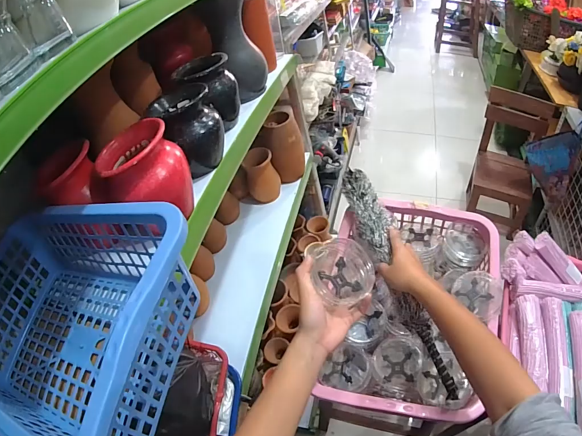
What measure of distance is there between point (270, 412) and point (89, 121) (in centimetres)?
51.3

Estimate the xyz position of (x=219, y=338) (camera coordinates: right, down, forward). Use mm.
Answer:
(-189, 304, 849)

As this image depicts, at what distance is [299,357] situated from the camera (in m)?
0.392

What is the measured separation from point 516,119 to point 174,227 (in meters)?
1.569

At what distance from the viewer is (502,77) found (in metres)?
2.093

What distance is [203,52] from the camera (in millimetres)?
711

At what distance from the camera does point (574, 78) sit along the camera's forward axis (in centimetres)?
116.9

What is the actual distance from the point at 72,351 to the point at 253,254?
2.116ft

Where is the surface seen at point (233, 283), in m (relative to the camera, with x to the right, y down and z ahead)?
(-0.165, 0.182, 0.961)

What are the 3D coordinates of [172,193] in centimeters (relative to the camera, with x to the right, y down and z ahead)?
(-17.8, -3.9, 49.9)

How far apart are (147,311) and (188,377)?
0.305m

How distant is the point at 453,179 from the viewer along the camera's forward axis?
1920mm

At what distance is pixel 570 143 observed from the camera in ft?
3.477

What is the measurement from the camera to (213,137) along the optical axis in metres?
0.613

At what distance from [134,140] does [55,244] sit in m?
0.225

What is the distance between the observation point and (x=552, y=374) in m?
0.447

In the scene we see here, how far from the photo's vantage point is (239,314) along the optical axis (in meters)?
0.891
